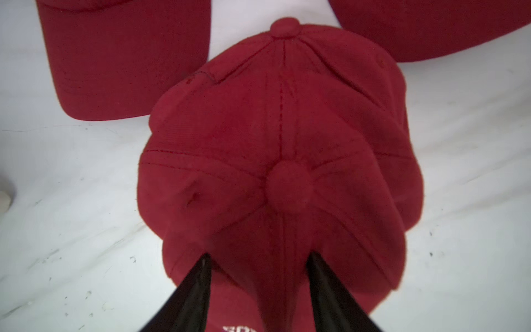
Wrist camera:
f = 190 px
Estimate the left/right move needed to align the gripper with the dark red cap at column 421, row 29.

11.5 cm to the right

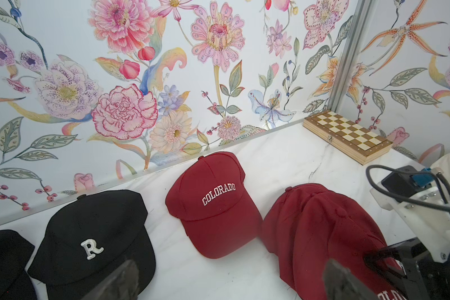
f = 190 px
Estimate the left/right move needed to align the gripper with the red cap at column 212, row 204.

3.9 cm to the left

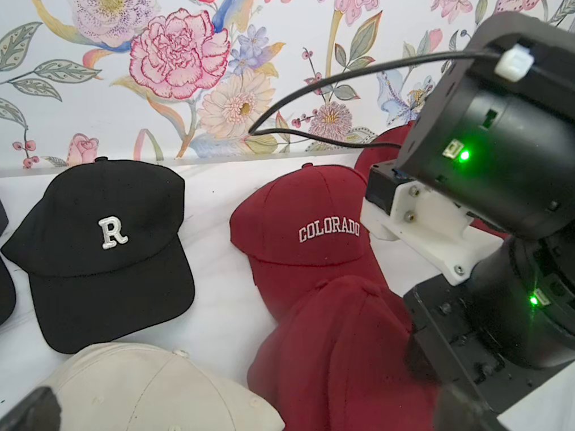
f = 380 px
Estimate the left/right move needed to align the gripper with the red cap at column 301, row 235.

6.1 cm to the right

